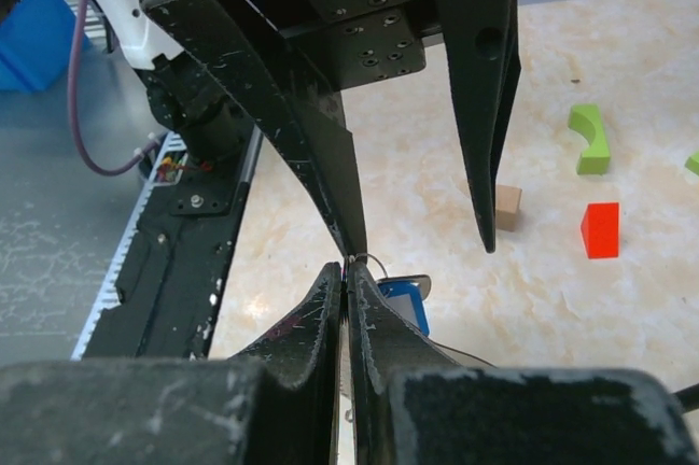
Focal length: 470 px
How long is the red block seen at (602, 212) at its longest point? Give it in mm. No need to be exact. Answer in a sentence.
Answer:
Taking its longest dimension, the red block seen at (602, 212) measures about 47mm.
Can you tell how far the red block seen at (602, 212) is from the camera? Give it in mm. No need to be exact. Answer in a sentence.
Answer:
In this image, the depth of the red block seen at (602, 212) is roughly 397mm.
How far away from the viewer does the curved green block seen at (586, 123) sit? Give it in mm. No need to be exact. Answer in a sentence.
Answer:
Relative to the camera, the curved green block seen at (586, 123) sits at a depth of 476mm.
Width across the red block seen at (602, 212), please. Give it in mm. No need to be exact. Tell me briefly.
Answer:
The red block seen at (602, 212) is roughly 29mm across.
